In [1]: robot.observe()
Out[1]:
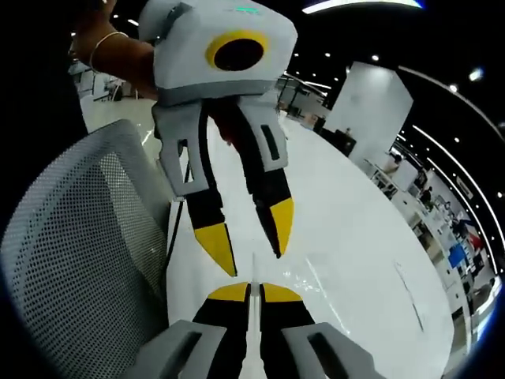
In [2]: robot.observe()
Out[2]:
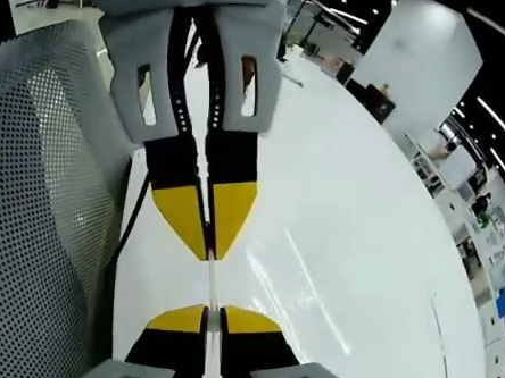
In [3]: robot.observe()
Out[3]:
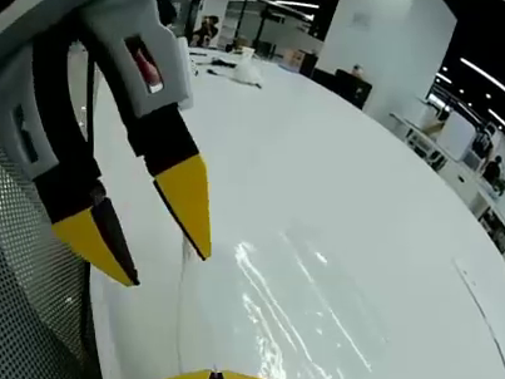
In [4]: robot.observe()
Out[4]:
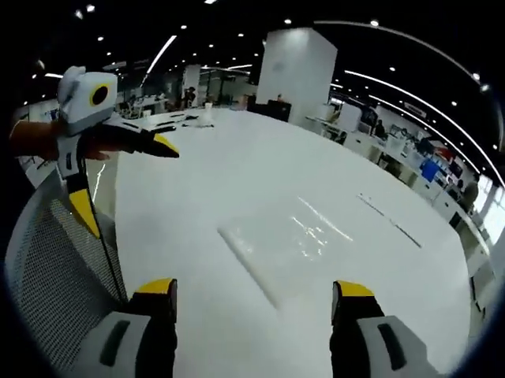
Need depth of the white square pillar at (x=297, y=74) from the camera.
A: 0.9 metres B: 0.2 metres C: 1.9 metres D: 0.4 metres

C

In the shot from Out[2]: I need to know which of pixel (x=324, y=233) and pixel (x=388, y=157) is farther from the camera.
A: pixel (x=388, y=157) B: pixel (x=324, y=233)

A

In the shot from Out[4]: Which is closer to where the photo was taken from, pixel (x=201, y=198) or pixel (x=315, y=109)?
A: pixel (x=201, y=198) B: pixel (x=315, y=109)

A

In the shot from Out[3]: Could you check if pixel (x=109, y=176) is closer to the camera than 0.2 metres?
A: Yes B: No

B

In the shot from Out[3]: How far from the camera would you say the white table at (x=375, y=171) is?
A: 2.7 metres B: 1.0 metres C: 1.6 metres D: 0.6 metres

D

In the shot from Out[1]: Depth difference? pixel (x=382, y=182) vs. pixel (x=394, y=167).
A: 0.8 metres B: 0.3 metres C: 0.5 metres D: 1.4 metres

A

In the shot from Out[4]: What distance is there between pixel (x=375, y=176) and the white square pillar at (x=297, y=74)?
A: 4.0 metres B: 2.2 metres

B

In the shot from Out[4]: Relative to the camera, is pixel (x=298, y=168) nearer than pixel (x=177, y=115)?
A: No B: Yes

B

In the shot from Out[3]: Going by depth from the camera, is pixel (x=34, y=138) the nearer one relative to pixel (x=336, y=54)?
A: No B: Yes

B

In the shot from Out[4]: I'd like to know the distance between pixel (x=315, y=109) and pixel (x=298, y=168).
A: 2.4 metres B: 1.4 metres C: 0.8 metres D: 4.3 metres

A

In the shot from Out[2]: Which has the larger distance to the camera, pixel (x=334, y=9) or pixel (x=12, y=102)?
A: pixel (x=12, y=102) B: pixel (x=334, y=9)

B

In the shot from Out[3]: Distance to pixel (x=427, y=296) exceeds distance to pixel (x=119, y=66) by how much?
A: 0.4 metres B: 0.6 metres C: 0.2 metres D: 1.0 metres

C

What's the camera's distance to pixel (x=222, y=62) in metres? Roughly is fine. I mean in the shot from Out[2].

0.1 metres

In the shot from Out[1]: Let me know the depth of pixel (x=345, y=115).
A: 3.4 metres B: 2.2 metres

B

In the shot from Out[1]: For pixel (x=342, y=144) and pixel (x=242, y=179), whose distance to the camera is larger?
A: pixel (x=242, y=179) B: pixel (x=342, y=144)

B

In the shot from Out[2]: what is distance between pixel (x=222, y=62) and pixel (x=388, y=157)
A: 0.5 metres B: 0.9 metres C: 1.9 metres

B

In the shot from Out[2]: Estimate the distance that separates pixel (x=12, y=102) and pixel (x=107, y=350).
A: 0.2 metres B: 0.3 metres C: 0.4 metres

A

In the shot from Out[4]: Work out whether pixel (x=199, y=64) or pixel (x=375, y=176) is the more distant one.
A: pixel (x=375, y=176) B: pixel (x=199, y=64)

B

